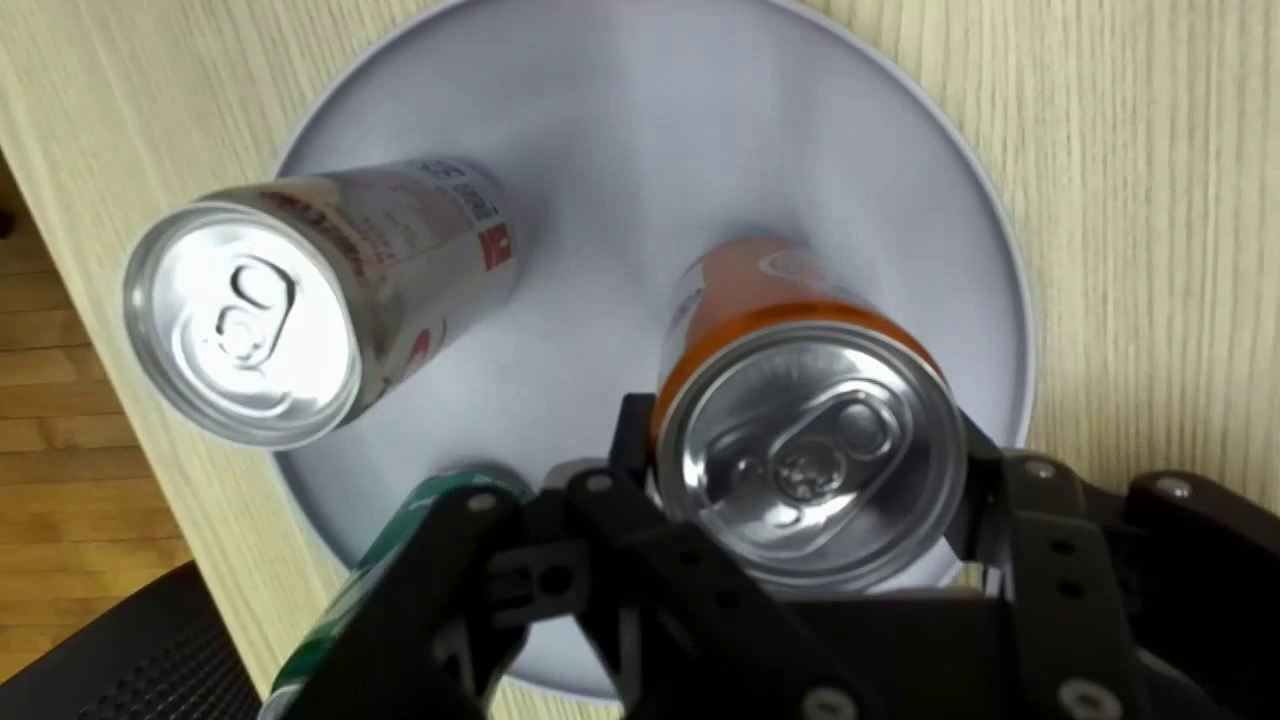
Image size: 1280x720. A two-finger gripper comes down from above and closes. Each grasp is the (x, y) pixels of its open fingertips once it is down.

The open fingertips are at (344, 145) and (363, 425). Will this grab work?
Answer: Yes

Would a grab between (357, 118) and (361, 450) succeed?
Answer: Yes

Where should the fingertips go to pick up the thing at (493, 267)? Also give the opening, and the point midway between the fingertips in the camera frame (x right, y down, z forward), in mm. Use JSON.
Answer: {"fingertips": [[235, 141], [403, 428]], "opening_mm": 78, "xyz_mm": [-78, -14, 178]}

